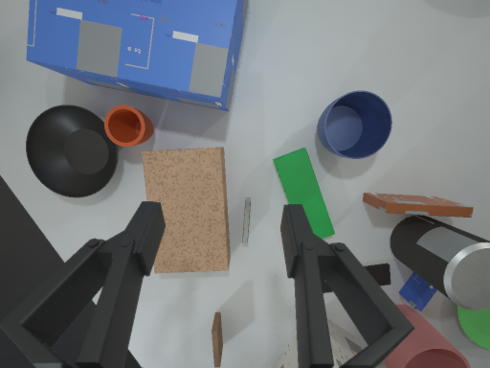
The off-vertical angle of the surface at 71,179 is 48 deg.
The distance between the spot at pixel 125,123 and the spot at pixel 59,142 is 0.101 m.
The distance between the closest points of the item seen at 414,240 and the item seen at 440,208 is 0.014 m.
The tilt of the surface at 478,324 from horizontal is 1 deg.
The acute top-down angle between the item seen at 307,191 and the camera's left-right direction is 69 deg.
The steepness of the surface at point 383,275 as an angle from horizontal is 0 deg.
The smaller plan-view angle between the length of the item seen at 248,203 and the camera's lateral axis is 86 deg.
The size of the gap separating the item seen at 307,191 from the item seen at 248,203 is 0.047 m.
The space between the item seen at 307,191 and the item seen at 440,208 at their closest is 0.053 m.
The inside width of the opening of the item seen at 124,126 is 0.038 m.
